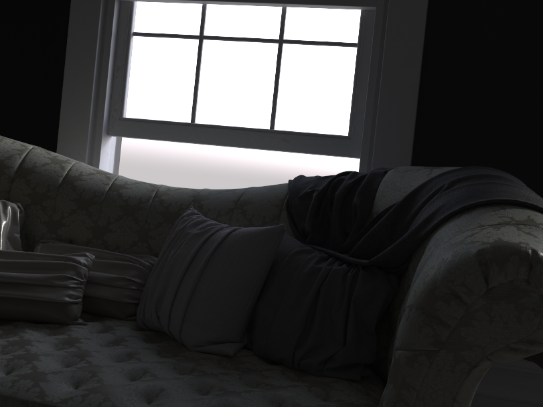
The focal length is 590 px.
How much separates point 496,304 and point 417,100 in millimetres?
1690

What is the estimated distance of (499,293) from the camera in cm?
119

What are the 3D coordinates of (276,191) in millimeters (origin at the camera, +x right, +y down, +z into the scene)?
(22, -48, 2413)

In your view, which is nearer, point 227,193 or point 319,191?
point 319,191

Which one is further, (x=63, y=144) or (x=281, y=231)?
(x=63, y=144)

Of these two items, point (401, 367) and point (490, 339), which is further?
point (401, 367)

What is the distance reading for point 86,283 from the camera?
2268mm

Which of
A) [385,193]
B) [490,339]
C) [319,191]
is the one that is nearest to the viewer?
[490,339]

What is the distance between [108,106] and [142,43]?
0.38 metres

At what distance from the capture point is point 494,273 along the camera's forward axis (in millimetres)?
1181

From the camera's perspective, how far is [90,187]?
2583mm

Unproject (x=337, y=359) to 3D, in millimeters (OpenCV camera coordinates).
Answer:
(198, 466, 1771)

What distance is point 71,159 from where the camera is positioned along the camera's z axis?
2.76 metres

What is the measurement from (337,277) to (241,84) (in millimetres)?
1483

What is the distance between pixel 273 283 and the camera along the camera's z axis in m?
1.98

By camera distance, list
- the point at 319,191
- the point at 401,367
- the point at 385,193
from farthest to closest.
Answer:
the point at 319,191 > the point at 385,193 > the point at 401,367

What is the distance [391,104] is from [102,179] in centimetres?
136

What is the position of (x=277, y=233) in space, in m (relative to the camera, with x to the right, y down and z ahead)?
(0.02, 0.10, 1.99)

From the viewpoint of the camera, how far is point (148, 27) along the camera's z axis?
3.17 m

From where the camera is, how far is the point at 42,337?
6.28ft

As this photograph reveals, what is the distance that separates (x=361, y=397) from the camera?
65.3 inches

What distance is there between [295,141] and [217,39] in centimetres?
68

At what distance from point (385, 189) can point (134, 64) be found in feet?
5.68
